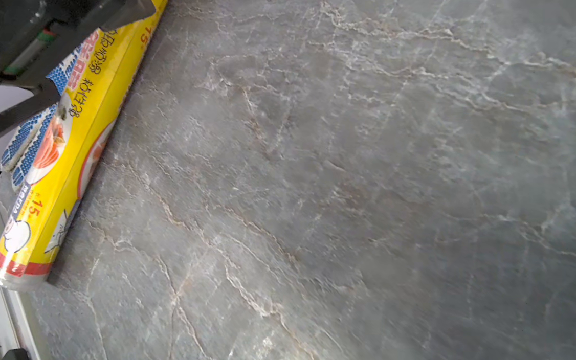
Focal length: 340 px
Of the spot at (497,239) and the spot at (149,62), the one with the larger depth is the spot at (149,62).
Of the spot at (402,345) and the spot at (6,312), the one with the larger depth is the spot at (6,312).
Of the spot at (115,126) and the spot at (434,233), the one with the larger depth is the spot at (115,126).
The spot at (260,71) appears at a camera distance of 214 mm.
